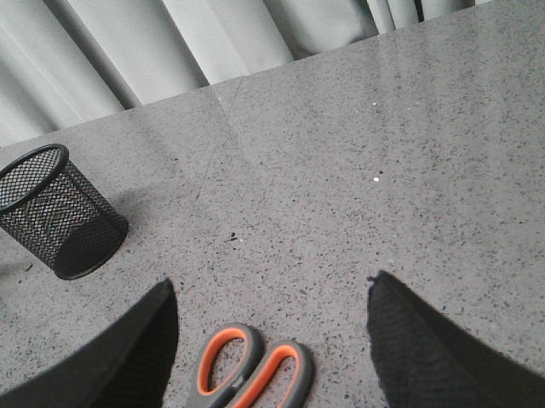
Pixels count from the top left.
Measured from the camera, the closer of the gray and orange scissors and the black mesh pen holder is the gray and orange scissors.
